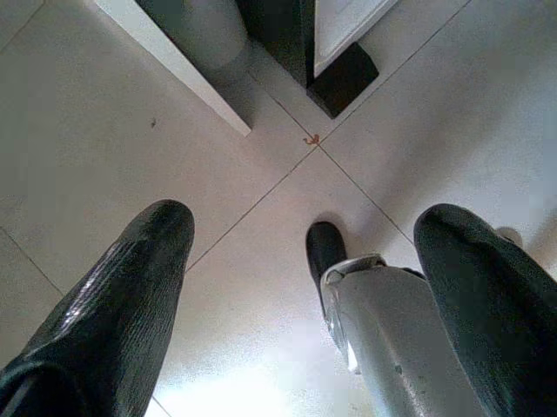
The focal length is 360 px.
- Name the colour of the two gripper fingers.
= Black
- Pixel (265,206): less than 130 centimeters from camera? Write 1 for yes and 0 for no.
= 1
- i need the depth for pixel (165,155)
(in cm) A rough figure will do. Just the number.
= 65
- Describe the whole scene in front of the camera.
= The camera looks down at a pale tiled floor with thin dark grout lines, and a black gripper finger reaches in from each side. A light grey, rounded piece with a dark, rounded end beneath it is at the lower right, while white panels and a dark block stand at the top. A small reddish-brown scrap lies near where the tile lines cross.
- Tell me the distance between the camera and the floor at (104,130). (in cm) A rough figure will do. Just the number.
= 66
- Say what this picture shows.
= A downward view of a pale tiled floor between two black gripper fingers, with a small reddish-brown scrap on the tiles and white and dark furniture-like parts at the top.
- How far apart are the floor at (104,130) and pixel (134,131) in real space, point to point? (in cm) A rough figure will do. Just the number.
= 6
